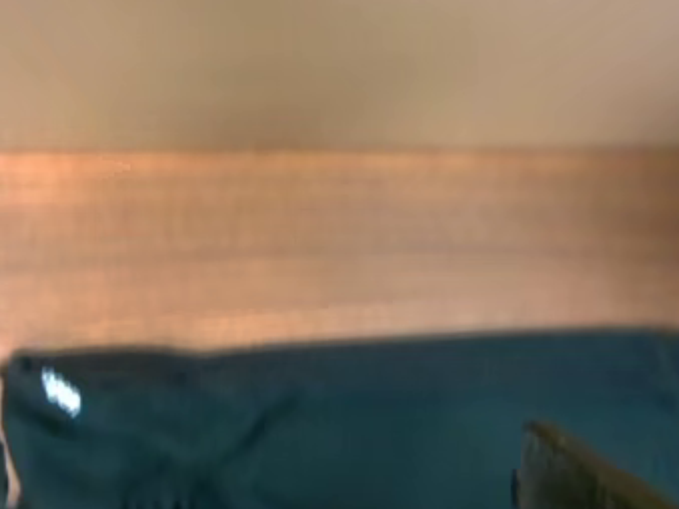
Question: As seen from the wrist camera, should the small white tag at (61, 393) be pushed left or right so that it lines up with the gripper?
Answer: right

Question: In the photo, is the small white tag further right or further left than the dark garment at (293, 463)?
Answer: left

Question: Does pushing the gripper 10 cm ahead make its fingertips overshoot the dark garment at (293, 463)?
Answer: no

